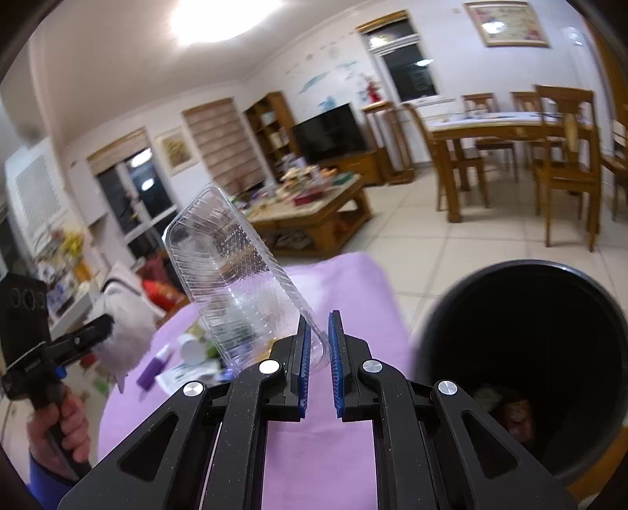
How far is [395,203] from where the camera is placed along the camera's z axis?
2669 mm

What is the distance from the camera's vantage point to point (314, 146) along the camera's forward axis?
3.833m

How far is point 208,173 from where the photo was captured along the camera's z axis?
3738mm

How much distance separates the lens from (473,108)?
2.204 m

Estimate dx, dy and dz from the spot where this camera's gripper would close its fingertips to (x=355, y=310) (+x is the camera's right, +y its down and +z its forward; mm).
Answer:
(57, 32, 217)

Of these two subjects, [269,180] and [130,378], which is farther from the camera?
[269,180]

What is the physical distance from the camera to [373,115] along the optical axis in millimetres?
3052

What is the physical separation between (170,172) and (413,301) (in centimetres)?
391.4

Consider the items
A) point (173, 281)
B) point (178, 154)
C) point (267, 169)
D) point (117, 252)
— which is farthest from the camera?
point (267, 169)

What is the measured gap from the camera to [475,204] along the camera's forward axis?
1980 mm

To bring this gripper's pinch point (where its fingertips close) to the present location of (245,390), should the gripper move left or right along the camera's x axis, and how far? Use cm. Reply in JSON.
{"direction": "left", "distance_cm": 2.2}

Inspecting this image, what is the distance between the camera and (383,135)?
10.497ft

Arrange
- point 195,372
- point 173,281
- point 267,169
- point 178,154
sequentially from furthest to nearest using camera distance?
point 267,169 > point 178,154 > point 173,281 > point 195,372

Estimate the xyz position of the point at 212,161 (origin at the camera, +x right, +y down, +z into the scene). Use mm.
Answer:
(-1834, -1828, 3776)

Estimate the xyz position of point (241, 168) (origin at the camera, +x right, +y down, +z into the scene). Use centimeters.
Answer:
(-140.6, -179.4, 420.4)

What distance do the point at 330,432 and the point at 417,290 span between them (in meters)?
1.397

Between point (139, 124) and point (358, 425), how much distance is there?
4590 millimetres

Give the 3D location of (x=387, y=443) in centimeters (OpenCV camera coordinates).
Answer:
(1.7, 4.4, 4.5)

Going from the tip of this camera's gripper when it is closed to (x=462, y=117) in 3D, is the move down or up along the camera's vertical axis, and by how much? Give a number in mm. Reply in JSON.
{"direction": "up", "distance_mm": 1186}

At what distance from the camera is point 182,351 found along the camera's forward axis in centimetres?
32.9

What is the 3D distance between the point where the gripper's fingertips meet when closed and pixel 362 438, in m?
0.143

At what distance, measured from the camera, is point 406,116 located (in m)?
2.962

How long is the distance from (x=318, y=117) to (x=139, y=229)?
3338mm

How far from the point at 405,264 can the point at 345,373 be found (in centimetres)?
176.2

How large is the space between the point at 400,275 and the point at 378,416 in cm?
166.0

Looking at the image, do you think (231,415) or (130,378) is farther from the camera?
(130,378)

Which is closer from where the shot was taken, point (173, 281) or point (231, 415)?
point (231, 415)
